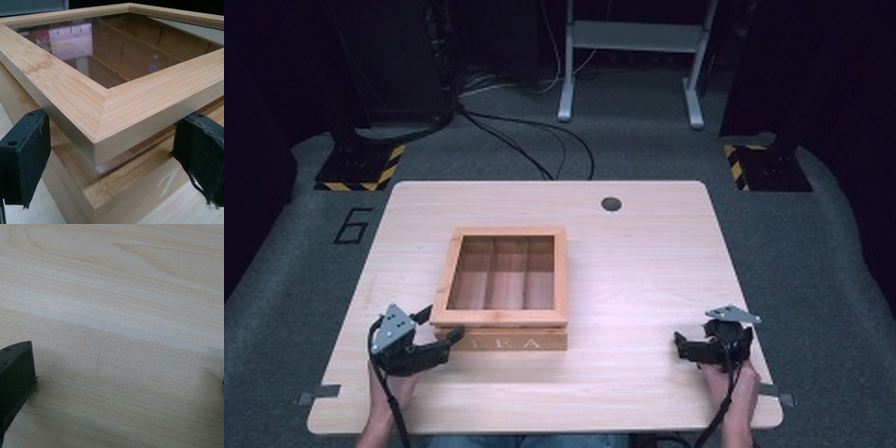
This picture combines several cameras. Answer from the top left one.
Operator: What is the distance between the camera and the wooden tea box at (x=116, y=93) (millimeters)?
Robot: 84 mm
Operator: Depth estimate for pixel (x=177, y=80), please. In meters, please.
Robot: 0.095 m
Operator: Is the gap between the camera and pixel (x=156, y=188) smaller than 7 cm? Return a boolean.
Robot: false
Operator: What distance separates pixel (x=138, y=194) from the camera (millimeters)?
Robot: 96 mm
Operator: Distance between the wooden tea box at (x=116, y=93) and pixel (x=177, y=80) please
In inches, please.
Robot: 1.2 in
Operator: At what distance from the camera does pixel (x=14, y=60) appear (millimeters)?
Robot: 117 mm
